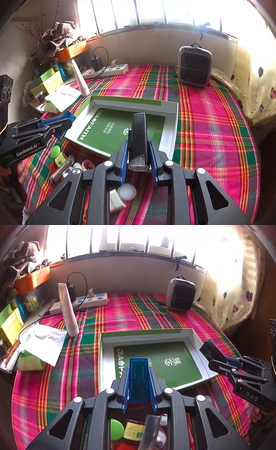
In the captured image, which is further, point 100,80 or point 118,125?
point 100,80

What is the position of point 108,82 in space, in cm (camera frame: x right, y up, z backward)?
(-11.5, 13.5, -40.7)

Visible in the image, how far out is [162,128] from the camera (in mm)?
219

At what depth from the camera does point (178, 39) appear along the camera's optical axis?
1.256 ft

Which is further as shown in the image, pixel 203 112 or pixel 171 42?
pixel 171 42

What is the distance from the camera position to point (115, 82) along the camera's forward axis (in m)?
0.401

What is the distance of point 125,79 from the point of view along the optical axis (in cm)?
41.0

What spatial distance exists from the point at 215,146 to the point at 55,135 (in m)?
0.302

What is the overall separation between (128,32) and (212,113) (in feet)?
1.802

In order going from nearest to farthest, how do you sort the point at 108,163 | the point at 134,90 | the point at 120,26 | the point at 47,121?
1. the point at 108,163
2. the point at 47,121
3. the point at 134,90
4. the point at 120,26

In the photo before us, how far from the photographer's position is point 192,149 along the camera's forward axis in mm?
176

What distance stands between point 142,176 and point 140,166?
85 mm

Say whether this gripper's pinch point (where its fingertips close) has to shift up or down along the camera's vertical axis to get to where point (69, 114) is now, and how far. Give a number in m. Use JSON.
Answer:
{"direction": "up", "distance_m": 0.039}

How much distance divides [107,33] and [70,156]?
65.5 cm

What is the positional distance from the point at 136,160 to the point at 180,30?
54.9cm

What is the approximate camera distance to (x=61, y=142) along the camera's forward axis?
0.226 metres

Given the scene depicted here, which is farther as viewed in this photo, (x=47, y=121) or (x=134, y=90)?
(x=134, y=90)

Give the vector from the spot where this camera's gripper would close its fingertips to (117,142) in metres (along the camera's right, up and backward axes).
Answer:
(-0.041, -0.017, -0.082)

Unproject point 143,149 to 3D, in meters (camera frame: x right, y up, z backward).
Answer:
(0.006, -0.033, -0.101)

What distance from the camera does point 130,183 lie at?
6.01 inches

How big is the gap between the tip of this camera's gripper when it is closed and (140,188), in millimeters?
81

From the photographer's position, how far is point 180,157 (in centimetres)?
17.1

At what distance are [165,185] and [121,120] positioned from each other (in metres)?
0.199

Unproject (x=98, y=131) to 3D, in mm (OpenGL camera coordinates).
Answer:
(-92, -35, -238)

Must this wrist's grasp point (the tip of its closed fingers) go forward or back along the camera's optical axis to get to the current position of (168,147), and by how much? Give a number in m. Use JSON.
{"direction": "forward", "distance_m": 0.059}

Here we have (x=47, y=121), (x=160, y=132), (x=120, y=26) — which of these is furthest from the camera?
(x=120, y=26)

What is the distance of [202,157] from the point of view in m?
0.161
